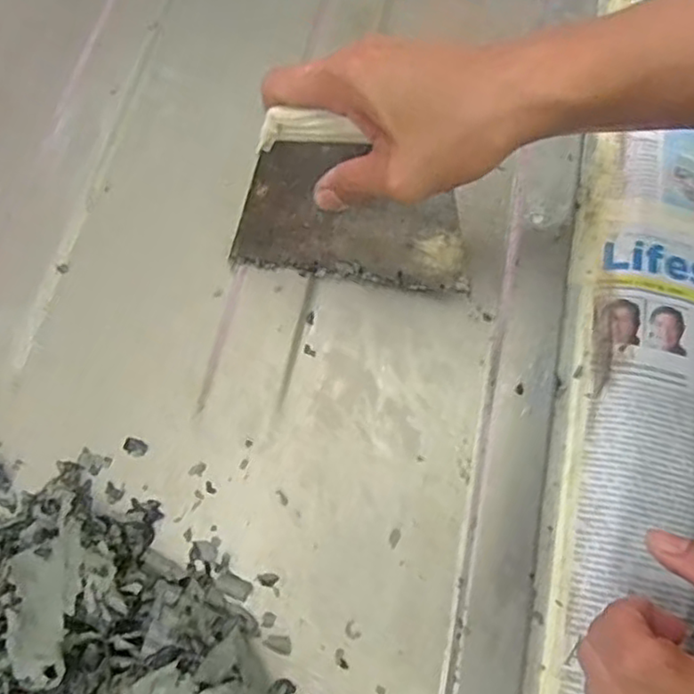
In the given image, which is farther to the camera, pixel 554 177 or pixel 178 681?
pixel 554 177

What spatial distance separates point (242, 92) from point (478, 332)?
0.223 m

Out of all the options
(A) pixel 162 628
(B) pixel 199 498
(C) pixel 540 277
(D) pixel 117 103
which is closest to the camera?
(A) pixel 162 628

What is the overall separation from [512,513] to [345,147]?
21.3 centimetres

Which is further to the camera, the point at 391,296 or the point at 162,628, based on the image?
the point at 391,296

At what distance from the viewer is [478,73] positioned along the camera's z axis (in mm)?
307

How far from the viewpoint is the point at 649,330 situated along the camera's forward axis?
39.7 centimetres

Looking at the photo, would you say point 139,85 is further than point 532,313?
Yes

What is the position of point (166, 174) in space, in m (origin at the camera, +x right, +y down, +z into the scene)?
(-0.114, -0.109, 0.432)

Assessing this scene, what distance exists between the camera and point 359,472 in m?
0.372

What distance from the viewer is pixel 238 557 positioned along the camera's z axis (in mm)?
357

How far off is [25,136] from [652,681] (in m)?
0.466

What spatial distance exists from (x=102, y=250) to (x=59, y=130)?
98mm

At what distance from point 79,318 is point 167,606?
17.5 cm

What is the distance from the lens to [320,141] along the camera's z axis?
1.172ft

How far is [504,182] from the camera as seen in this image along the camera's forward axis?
0.431 metres

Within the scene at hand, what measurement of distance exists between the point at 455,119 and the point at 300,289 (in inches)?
5.53

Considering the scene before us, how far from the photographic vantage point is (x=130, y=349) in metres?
0.397

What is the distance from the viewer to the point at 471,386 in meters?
0.387

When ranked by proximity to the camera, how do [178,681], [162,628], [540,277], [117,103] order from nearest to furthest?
1. [178,681]
2. [162,628]
3. [540,277]
4. [117,103]

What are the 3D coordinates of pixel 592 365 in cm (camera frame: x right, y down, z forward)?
(14.3, 1.1, 39.7)

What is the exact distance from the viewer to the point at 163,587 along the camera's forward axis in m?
0.339

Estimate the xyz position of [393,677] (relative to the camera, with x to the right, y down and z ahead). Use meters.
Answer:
(0.023, 0.165, 0.340)
